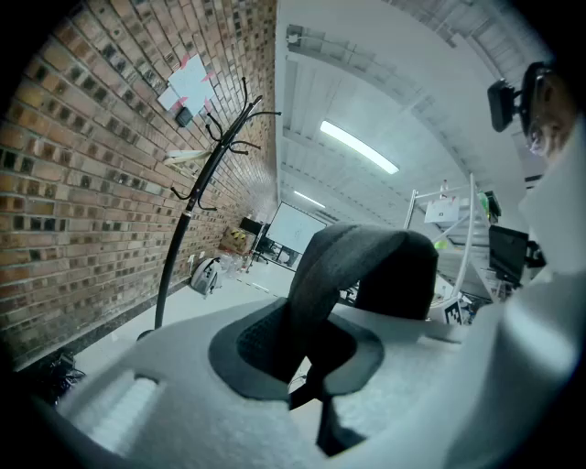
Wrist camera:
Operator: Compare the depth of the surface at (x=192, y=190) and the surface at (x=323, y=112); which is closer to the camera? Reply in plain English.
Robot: The surface at (x=192, y=190) is the nearer one.
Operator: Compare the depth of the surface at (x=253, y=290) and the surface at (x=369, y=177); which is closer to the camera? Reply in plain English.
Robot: The surface at (x=253, y=290) is the nearer one.
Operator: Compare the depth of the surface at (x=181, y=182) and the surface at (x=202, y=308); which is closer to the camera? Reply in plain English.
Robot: The surface at (x=181, y=182) is the nearer one.
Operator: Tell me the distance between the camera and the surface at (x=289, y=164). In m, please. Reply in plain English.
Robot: 3.56 meters, roughly.
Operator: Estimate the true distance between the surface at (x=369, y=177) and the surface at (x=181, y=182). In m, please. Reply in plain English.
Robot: ~3.01 meters
